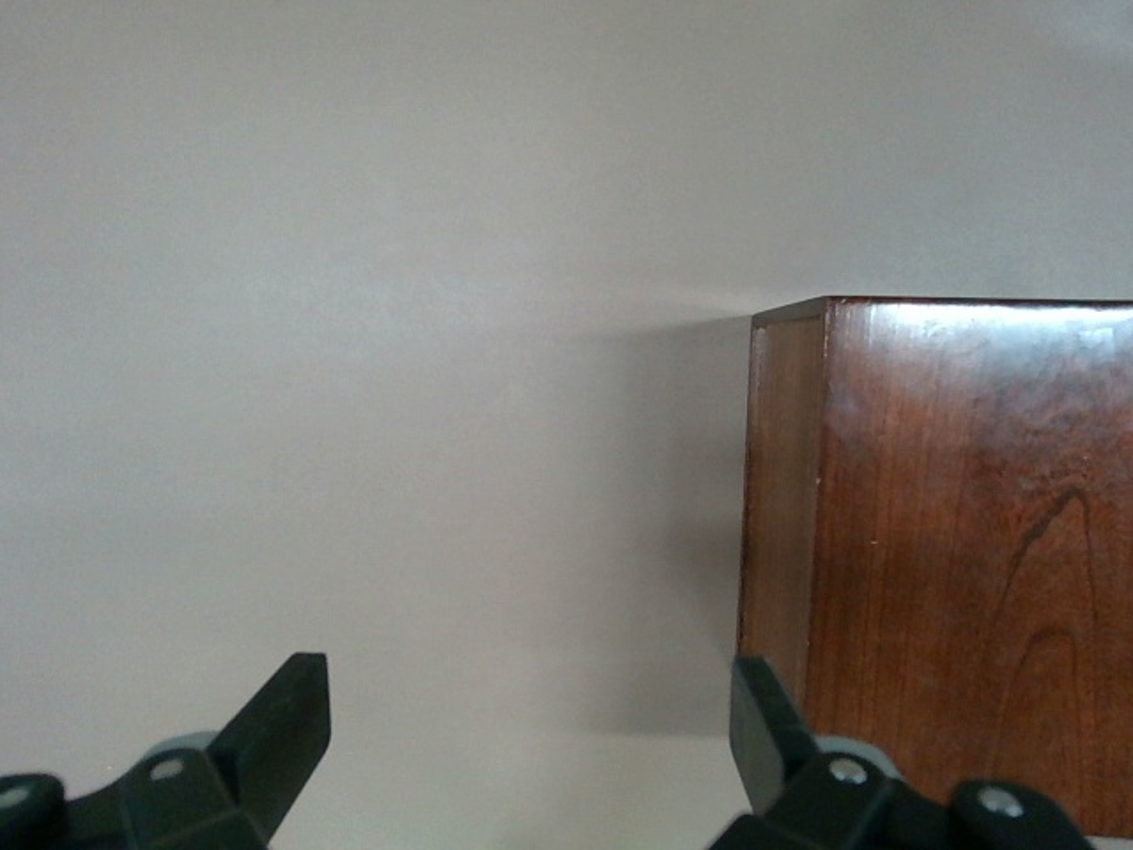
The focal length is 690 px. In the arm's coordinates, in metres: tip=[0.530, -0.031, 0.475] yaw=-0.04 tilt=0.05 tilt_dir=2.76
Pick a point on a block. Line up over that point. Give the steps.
Block: at (939, 583)
Spot straight below the gripper: (586, 462)
Error right in the image ≈ 0.226 m
Error up in the image ≈ -0.056 m
Image right, in the arm's axes = (cos(yaw), sin(yaw)) = (cos(-0.04), sin(-0.04)) = (0.999, -0.040)
Image up, in the arm's axes = (-sin(yaw), cos(yaw)) = (0.040, 0.999)
Move = error right × image right + error up × image up = 0.226 × (0.999, -0.040) + (-0.056) × (0.040, 0.999) = (0.224, -0.065) m
New position = tip + move = (0.530, -0.031) + (0.224, -0.065) = (0.754, -0.096) m
Distance to move = √(0.224² + (-0.065)²) = 0.233 m
Lined up already (within 0.02 m)? 0.233 ≥ 0.02, so no
